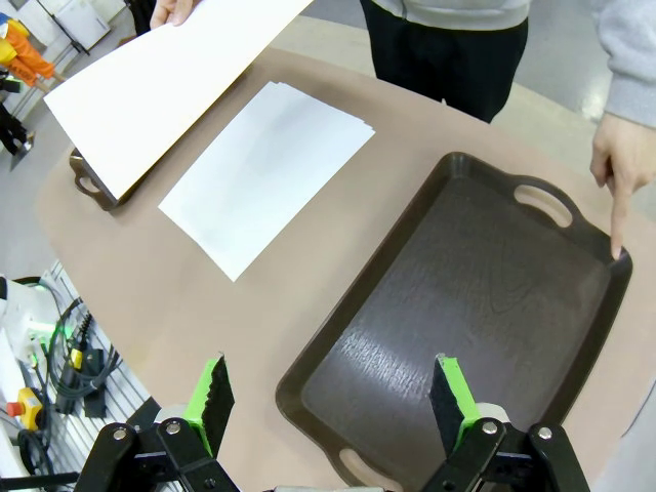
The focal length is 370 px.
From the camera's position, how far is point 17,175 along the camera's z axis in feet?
7.75

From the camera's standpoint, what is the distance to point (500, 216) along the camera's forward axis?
432mm

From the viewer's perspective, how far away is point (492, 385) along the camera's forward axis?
1.212ft

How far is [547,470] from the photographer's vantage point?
0.07 meters

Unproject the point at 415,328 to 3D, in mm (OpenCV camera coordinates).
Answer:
(95, 83, 413)

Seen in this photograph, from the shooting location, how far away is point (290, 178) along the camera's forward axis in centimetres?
52.5

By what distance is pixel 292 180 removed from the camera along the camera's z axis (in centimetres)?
52.3

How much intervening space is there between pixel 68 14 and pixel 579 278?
4185 millimetres

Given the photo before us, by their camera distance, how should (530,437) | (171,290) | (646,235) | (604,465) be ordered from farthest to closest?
(171,290) > (646,235) > (604,465) > (530,437)

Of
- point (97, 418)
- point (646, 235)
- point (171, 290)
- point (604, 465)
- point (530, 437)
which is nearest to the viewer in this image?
point (530, 437)

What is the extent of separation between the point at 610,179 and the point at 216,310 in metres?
0.52

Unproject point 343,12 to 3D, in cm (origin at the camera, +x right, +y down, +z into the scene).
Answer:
(6.3, -140.3, 182.2)

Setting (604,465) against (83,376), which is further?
(83,376)

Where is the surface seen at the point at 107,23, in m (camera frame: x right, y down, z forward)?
(-2.429, -2.510, 2.890)

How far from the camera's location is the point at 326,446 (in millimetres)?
371

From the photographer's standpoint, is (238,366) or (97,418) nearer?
(238,366)

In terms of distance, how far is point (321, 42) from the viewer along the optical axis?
1.76 meters

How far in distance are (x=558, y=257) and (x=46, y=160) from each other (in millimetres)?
3243

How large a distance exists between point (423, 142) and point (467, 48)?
0.20m

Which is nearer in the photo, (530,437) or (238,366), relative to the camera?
(530,437)

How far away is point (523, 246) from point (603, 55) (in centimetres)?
189.8

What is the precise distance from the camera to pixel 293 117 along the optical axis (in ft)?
1.86

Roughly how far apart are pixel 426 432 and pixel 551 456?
33.2cm
